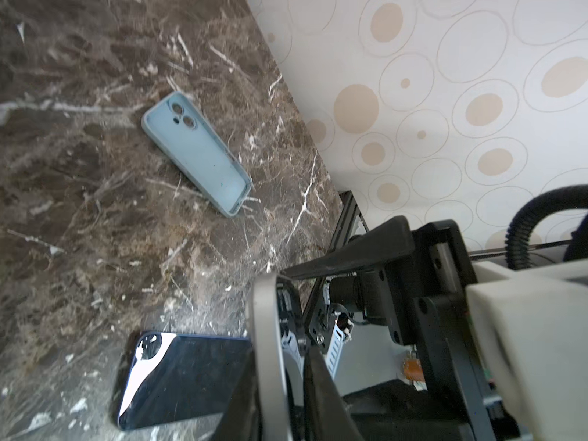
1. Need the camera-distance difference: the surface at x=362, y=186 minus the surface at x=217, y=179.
The surface at x=362, y=186 sits 36.2 centimeters further back.
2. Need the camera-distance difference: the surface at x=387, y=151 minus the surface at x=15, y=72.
The surface at x=387, y=151 sits 43.0 centimeters further back.
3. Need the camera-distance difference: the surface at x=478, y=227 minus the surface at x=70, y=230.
The surface at x=478, y=227 sits 44.4 centimeters further back.
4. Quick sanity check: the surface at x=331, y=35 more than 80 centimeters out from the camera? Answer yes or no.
No.
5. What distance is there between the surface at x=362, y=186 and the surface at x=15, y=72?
Roughly 64.9 centimeters in a straight line.
